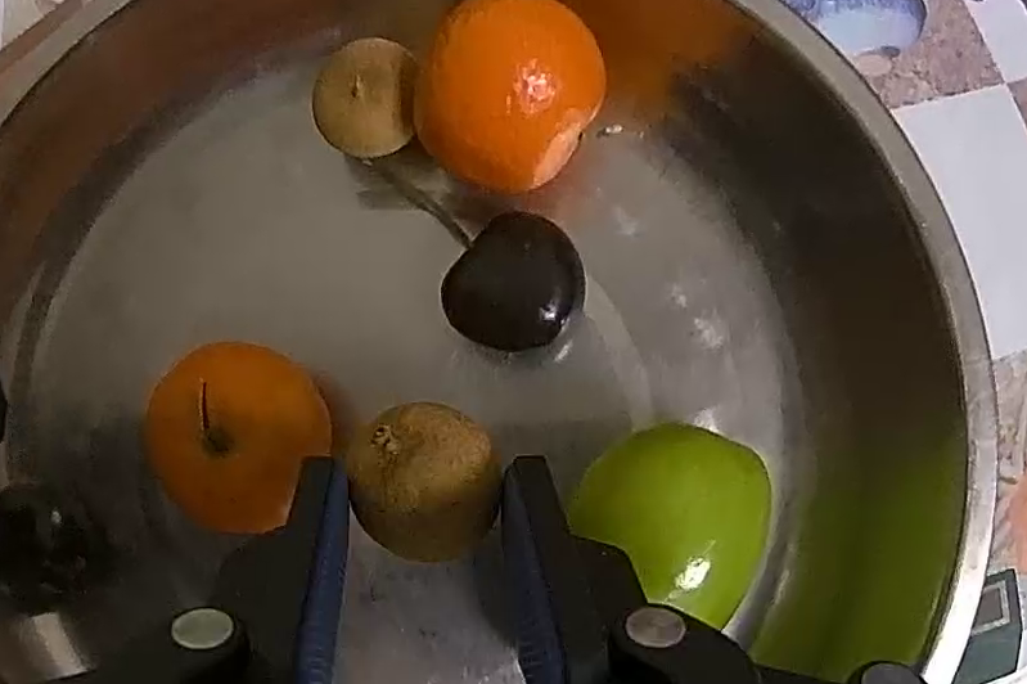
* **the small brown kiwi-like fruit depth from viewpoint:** 12 cm
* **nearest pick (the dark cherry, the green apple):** the green apple
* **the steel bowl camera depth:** 13 cm
